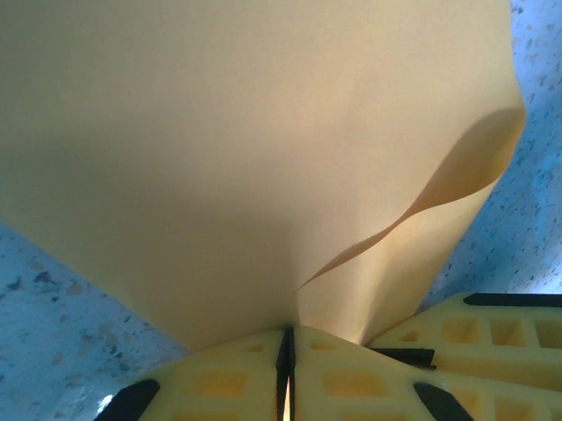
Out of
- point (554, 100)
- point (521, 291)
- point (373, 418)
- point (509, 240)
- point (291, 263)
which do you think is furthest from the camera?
point (521, 291)

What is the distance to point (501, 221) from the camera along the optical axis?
0.392 feet

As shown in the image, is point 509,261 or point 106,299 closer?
point 106,299

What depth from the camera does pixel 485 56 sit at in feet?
0.27

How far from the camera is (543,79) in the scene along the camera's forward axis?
98 millimetres

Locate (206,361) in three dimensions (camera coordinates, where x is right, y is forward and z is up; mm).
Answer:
(-15, 70, -30)

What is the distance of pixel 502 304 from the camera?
0.11m

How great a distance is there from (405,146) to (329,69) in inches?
1.09

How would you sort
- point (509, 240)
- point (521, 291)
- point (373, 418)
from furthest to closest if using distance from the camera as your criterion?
point (521, 291) → point (509, 240) → point (373, 418)

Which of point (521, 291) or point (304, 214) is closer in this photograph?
point (304, 214)

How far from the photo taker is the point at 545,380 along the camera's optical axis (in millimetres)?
87

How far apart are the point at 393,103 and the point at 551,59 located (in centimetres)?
5.7

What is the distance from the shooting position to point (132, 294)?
65mm

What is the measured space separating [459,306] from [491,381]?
0.03 m

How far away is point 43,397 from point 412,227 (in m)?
0.09

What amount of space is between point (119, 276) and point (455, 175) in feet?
0.28

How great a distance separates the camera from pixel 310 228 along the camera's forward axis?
7.8 cm

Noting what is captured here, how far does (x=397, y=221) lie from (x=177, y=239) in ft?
0.18

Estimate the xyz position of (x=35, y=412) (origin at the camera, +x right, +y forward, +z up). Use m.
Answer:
(-0.046, 0.066, -0.038)

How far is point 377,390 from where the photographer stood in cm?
6.3

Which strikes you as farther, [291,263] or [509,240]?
[509,240]

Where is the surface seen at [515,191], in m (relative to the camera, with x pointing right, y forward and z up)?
(0.077, 0.116, 0.006)

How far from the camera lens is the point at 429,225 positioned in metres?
0.10
